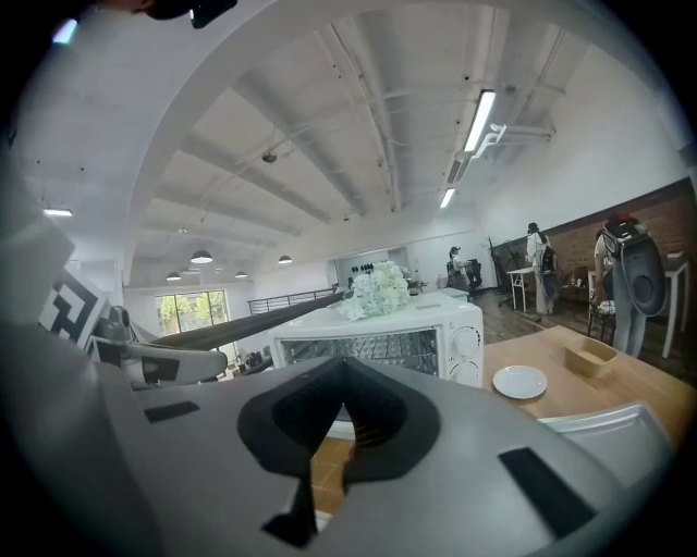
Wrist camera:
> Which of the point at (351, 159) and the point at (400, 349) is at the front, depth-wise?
point at (400, 349)
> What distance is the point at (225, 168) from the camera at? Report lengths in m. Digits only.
2.45
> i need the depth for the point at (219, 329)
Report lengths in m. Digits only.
0.52
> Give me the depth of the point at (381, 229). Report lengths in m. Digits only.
5.54
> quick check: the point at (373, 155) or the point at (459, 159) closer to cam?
point at (459, 159)
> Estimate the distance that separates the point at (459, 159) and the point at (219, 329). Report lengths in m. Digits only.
3.65
